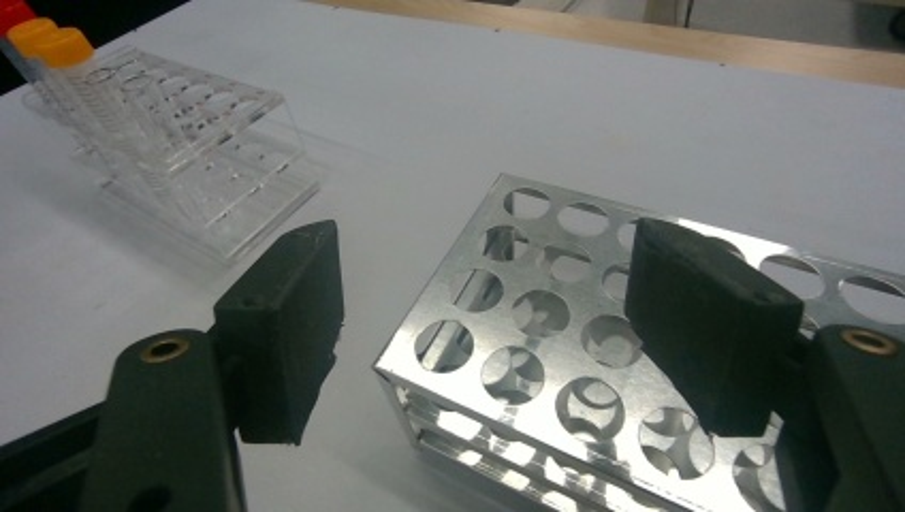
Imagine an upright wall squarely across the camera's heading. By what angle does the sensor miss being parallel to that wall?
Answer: 49°.
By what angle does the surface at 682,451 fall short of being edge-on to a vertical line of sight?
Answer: 86°.
